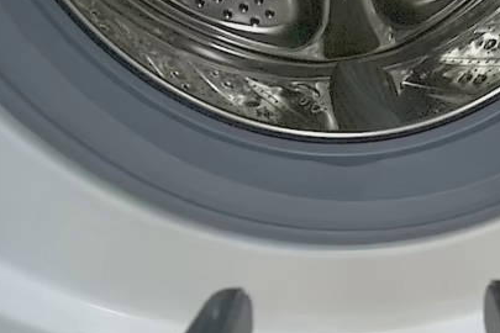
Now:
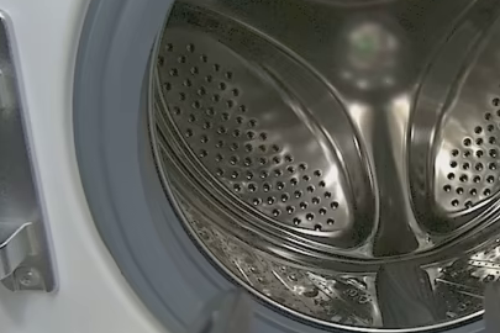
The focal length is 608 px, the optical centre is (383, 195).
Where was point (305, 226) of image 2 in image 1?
[238, 20]
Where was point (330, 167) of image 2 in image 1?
out of view
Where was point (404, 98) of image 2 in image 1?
out of view
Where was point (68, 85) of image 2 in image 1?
out of view
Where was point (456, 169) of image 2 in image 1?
out of view
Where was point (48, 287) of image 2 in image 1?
out of view
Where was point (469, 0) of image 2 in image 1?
out of view
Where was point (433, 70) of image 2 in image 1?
out of view
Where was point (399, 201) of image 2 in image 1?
out of view
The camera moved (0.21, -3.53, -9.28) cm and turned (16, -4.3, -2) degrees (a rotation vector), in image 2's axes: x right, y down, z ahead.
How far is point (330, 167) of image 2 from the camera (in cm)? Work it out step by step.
Match in image 1: out of view, so can't triangulate
Depth by eye: about 60.7 cm
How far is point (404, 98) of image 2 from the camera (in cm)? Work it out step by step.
Match in image 1: out of view, so can't triangulate
Depth by eye: about 57.0 cm
